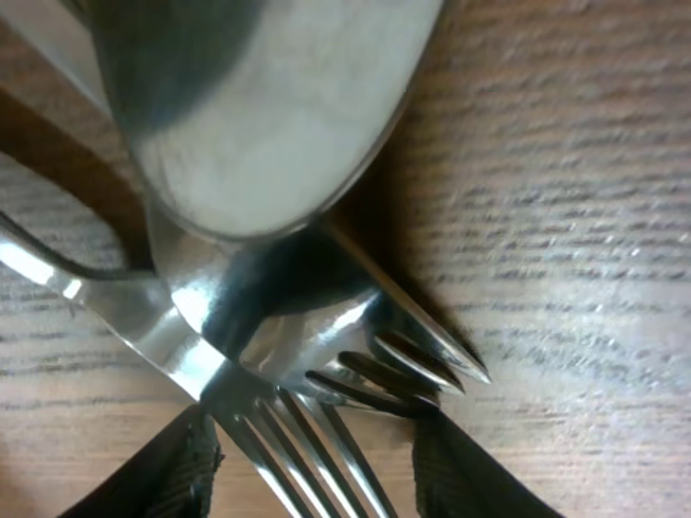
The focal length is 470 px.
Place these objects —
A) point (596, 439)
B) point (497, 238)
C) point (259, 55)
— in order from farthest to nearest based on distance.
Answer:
point (596, 439)
point (497, 238)
point (259, 55)

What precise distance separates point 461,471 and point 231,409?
0.159 feet

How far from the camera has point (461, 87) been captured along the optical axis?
6.3 centimetres

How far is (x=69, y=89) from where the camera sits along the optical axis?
65 mm

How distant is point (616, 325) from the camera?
0.08m

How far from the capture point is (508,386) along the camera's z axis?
0.295 ft

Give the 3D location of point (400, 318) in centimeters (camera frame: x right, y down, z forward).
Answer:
(0.9, 1.0, 8.0)

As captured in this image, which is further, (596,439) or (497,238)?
(596,439)

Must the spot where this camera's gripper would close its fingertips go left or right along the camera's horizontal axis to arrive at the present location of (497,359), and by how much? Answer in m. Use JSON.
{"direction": "right", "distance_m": 0.035}

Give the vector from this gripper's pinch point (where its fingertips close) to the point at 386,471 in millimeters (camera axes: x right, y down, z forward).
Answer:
(17, 13, 11)

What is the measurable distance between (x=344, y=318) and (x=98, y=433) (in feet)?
0.23

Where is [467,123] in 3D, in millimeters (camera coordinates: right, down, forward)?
(16, -19, 65)

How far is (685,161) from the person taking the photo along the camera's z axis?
0.07 meters

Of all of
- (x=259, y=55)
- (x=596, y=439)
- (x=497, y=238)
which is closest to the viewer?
(x=259, y=55)

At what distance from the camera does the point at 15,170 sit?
0.07 m

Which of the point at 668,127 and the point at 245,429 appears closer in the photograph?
the point at 668,127

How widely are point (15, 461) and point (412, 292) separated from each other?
113 millimetres

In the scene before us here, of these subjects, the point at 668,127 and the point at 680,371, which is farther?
the point at 680,371

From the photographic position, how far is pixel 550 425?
0.10m

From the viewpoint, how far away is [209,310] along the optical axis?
0.266 feet

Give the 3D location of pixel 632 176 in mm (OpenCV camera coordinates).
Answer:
(40, -12, 68)

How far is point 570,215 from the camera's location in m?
0.07

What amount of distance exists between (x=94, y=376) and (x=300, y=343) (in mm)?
48

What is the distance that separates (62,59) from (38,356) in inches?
2.49

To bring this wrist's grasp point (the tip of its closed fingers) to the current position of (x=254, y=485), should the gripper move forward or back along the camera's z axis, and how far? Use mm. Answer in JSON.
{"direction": "forward", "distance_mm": 18}

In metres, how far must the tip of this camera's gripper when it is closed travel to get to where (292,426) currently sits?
0.004
